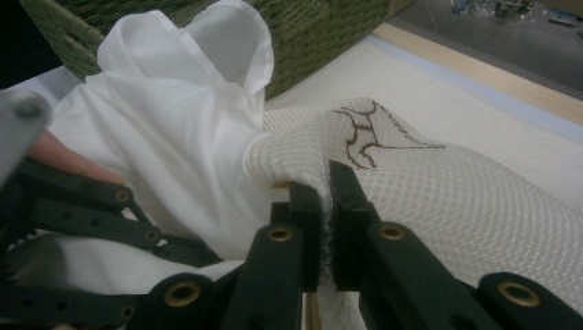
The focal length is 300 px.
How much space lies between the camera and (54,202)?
134mm

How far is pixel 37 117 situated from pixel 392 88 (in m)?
0.35

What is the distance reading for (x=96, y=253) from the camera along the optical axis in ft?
0.46

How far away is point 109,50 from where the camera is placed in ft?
0.67

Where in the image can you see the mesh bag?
[425, 200]

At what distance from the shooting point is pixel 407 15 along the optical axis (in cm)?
177.1

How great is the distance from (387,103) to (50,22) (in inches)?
14.04

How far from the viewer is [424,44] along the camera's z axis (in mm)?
427

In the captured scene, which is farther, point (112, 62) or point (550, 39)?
point (550, 39)

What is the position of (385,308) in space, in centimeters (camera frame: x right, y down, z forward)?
(2.1, 3.2, 6.5)

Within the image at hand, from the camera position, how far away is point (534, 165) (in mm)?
295

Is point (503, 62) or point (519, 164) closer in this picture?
point (519, 164)

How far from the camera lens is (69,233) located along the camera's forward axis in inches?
5.38

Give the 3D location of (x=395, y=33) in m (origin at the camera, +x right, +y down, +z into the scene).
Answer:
(0.155, -0.195, 0.442)

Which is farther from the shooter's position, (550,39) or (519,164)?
(550,39)

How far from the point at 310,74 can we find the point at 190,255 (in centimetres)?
27.7

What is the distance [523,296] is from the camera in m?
0.05

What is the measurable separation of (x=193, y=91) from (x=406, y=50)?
1.147ft
